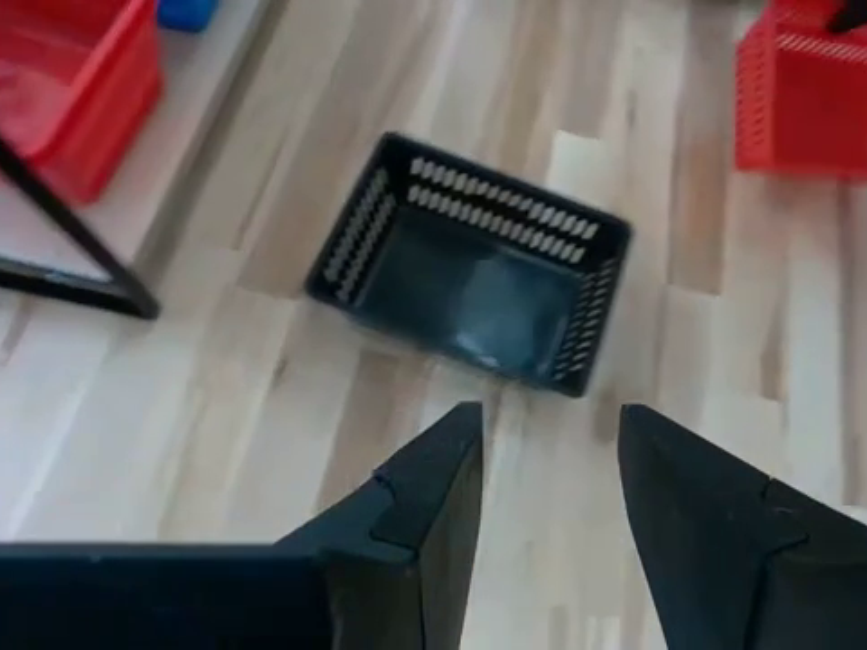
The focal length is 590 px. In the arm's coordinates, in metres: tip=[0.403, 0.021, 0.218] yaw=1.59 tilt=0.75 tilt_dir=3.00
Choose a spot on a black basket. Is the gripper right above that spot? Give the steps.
Black basket: pixel (470, 262)
Where the gripper would land: (466, 524)
Offset right in the picture ~ -0.002 m
Offset up in the picture ~ 0.162 m
Picture right, in the arm's axes = (cos(yaw), sin(yaw)) = (cos(1.59), sin(1.59)) = (-0.019, 1.000)
Picture up, in the arm's axes = (-sin(yaw), cos(yaw)) = (-1.000, -0.019)
Move = offset right * picture right + offset up * picture up = -0.002 * (-0.019, 1.000) + 0.162 * (-1.000, -0.019) = (-0.162, -0.005) m
New position = tip + move = (0.403, 0.021) + (-0.162, -0.005) = (0.241, 0.016) m
Distance to move = sqrt((-0.162)**2 + (-0.005)**2) = 0.162 m
Lined up (within 0.02 m)? 0.162 >= 0.02, so no
